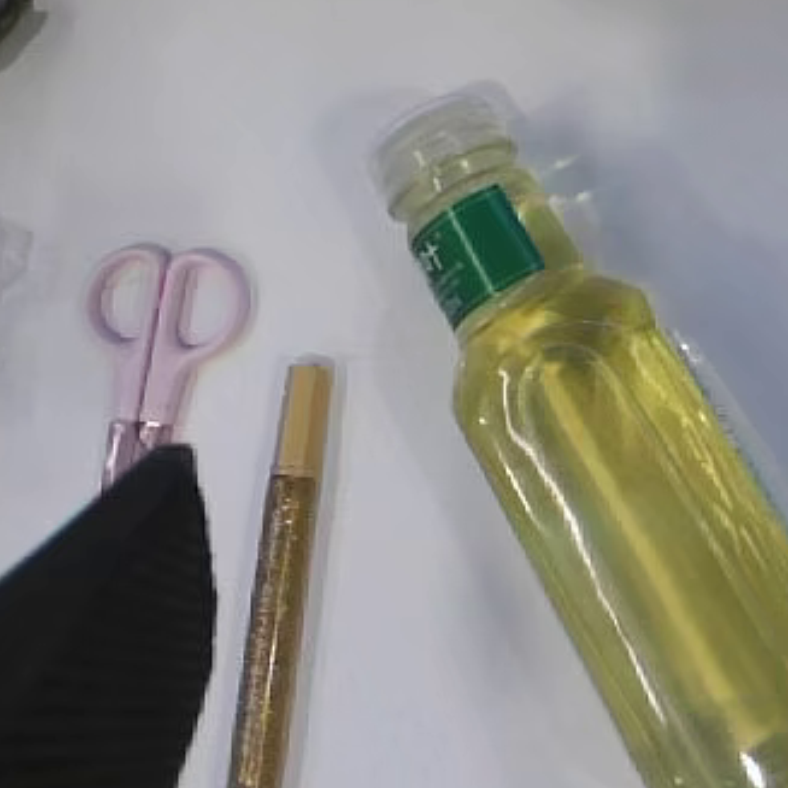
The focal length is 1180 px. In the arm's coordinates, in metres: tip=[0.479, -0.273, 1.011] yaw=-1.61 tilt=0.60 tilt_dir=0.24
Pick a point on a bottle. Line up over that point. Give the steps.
Bottle: at (654, 536)
Spot straight below the gripper: (619, 429)
Error right in the picture ≈ 0.008 m
Error up in the picture ≈ -0.026 m
Picture right, in the arm's axes = (cos(yaw), sin(yaw)) = (cos(-1.61), sin(-1.61)) = (-0.039, -0.999)
Picture up, in the arm's axes = (-sin(yaw), cos(yaw)) = (0.999, -0.039)
Move = error right · picture right + error up · picture up = 0.008 · (-0.039, -0.999) + (-0.026) · (0.999, -0.039) = (-0.026, -0.007) m
Goal = tip + move = (0.479, -0.273) + (-0.026, -0.007) = (0.453, -0.280) m
Length of the move = √((-0.026)² + (-0.007)²) = 0.027 m
Lined up to begin with (within 0.02 m)? 0.027 ≥ 0.02, so no
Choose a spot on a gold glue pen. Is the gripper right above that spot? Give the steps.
Gold glue pen: at (273, 642)
Spot straight below the gripper: (619, 429)
Error right in the picture ≈ -0.101 m
Error up in the picture ≈ -0.059 m
Picture right, in the arm's axes = (cos(yaw), sin(yaw)) = (cos(-1.61), sin(-1.61)) = (-0.039, -0.999)
Picture up, in the arm's axes = (-sin(yaw), cos(yaw)) = (0.999, -0.039)
Move = error right · picture right + error up · picture up = -0.101 · (-0.039, -0.999) + (-0.059) · (0.999, -0.039) = (-0.055, 0.103) m
Goal = tip + move = (0.479, -0.273) + (-0.055, 0.103) = (0.424, -0.170) m
Length of the move = √((-0.055)² + 0.103²) = 0.117 m
Lined up (within 0.02 m)? 0.117 ≥ 0.02, so no
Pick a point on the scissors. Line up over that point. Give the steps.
Scissors: at (155, 360)
Spot straight below the gripper: (619, 429)
Error right in the picture ≈ -0.145 m
Error up in the picture ≈ 0.020 m
Picture right, in the arm's axes = (cos(yaw), sin(yaw)) = (cos(-1.61), sin(-1.61)) = (-0.039, -0.999)
Picture up, in the arm's axes = (-sin(yaw), cos(yaw)) = (0.999, -0.039)
Move = error right · picture right + error up · picture up = -0.145 · (-0.039, -0.999) + 0.020 · (0.999, -0.039) = (0.026, 0.144) m
Goal = tip + move = (0.479, -0.273) + (0.026, 0.144) = (0.505, -0.129) m
Length of the move = √(0.026² + 0.144²) = 0.146 m
Lined up to begin with (within 0.02 m)? 0.146 ≥ 0.02, so no
